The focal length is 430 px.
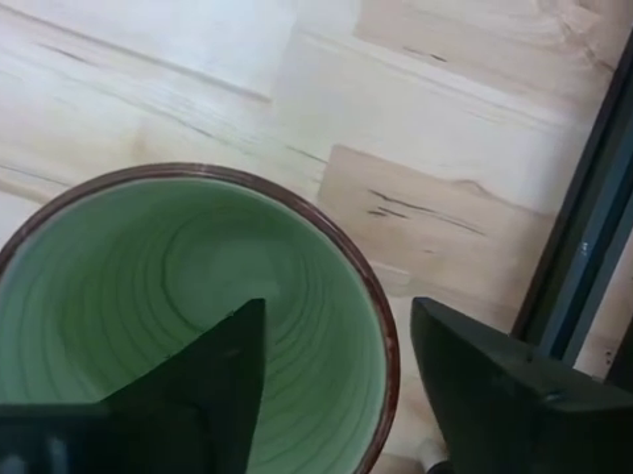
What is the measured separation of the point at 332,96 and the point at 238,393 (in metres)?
0.142

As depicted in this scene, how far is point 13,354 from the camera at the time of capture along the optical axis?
90mm

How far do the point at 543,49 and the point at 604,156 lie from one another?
5.3cm

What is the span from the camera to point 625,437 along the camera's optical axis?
0.046m

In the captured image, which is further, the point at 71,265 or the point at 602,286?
the point at 602,286

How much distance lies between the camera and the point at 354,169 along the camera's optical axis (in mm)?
190

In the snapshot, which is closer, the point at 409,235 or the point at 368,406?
the point at 368,406

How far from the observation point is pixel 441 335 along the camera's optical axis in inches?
3.46

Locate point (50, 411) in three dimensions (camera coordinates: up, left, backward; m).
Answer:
(-0.015, 0.022, -0.034)

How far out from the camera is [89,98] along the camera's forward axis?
17.5cm

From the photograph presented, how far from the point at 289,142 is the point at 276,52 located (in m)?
0.038

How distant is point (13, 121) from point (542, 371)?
0.207m

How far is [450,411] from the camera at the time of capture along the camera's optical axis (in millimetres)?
86

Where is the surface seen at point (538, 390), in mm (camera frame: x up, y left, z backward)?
(-22, -32, -62)

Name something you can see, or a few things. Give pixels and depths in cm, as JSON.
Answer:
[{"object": "black rail", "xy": [595, 225], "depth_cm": 18.4}, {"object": "light green mug", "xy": [170, 310], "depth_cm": 17.4}]

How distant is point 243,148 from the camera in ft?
0.604

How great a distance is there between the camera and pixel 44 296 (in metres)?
0.096

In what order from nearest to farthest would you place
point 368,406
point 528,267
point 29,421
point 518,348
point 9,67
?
point 29,421
point 518,348
point 368,406
point 9,67
point 528,267
